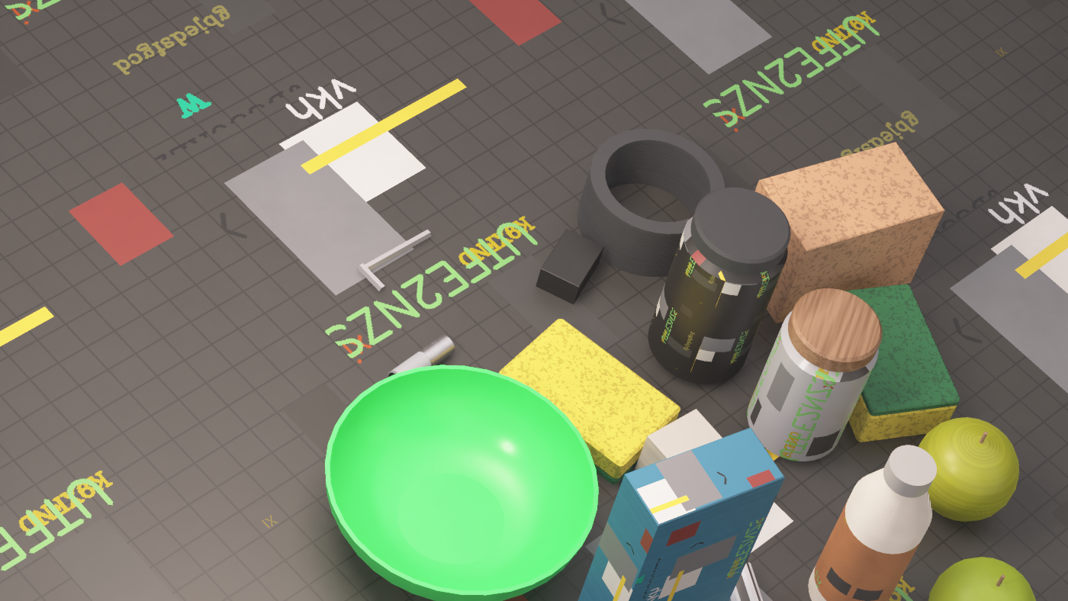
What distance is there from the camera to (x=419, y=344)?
1.746 metres

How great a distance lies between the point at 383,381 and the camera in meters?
1.655

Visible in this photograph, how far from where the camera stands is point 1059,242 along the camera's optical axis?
1.913 m

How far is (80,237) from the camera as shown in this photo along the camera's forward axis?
174.9cm

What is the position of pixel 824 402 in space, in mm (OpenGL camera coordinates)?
(190, -67, -1682)

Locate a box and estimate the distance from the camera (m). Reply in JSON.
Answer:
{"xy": [851, 224], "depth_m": 1.772}

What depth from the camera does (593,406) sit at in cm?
170.9

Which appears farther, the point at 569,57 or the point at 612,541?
the point at 569,57

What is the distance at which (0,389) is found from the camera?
1.661 meters

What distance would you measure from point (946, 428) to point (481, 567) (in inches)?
12.86

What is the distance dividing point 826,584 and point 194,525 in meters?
0.404

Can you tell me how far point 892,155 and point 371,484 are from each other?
45.0 cm

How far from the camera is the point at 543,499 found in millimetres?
1669

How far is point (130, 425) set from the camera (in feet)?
5.454

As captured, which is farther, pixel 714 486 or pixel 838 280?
pixel 838 280

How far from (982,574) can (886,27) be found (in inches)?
21.66

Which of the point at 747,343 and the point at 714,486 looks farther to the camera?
the point at 747,343

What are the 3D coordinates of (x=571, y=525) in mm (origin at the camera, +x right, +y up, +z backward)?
(24, -143, -1643)
